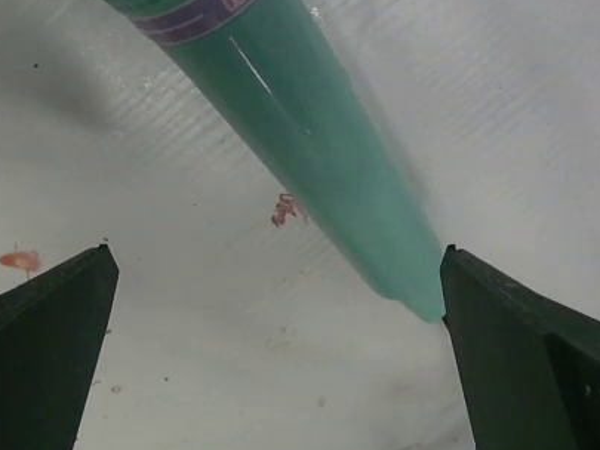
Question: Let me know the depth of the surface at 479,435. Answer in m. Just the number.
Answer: 0.123

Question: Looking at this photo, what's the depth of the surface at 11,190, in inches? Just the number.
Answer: 7.0

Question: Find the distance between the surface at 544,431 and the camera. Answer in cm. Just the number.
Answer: 9.0

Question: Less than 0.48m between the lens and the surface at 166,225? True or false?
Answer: true

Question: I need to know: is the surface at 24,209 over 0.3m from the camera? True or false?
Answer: false

